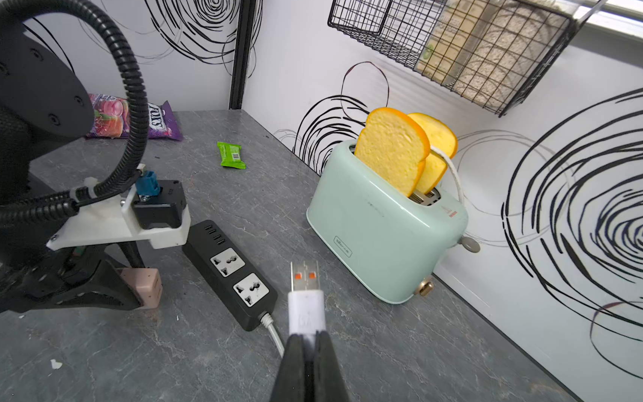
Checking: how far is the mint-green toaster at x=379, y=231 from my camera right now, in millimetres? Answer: 365 mm
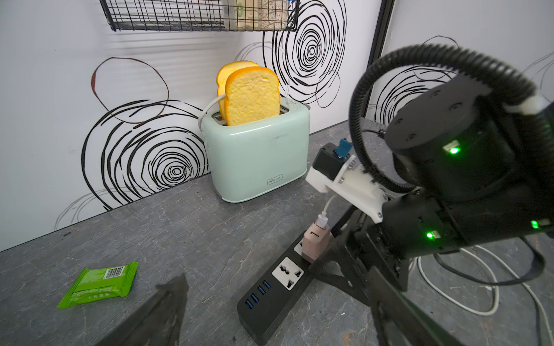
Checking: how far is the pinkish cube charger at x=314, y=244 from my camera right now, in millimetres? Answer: 259 mm
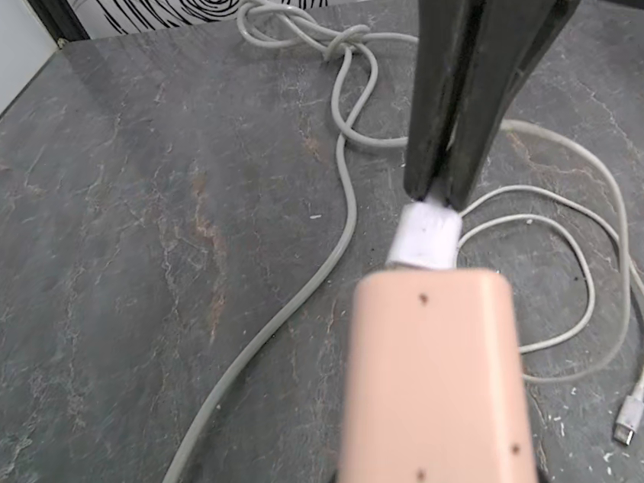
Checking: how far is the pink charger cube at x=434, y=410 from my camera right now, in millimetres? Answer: 70 mm
